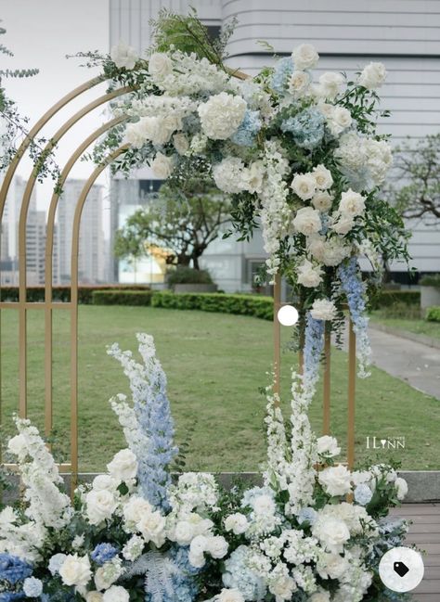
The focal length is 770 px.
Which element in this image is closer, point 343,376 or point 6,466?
point 6,466

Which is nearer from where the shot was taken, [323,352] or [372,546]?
[372,546]

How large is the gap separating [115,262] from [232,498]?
20.0 m

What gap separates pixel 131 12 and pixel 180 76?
18591 mm

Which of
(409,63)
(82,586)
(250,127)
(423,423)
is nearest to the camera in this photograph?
(82,586)

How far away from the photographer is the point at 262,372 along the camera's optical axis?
8.45 m

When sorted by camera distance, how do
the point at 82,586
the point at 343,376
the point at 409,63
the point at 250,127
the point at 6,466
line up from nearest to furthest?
1. the point at 82,586
2. the point at 250,127
3. the point at 6,466
4. the point at 343,376
5. the point at 409,63

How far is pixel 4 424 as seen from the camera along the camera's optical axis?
621 centimetres

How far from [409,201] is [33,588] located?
1309 centimetres

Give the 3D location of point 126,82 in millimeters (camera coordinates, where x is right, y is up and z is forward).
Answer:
(-360, 846, 2986)

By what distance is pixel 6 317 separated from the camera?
14023 mm

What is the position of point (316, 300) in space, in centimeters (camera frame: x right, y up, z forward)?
(34, 0, 276)

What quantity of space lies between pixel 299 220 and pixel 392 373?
19.7 feet

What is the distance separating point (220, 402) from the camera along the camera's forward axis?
6957mm

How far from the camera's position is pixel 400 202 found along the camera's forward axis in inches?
544

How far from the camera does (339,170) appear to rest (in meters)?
2.75

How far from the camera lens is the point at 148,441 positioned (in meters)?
2.29

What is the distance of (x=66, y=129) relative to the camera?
318 centimetres

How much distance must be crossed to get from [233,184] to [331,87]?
1.64ft

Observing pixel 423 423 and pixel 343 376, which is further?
pixel 343 376

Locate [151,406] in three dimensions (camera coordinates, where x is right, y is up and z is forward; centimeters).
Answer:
(-20, -31, 229)

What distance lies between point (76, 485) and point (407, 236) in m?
1.54

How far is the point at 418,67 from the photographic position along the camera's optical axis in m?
22.2
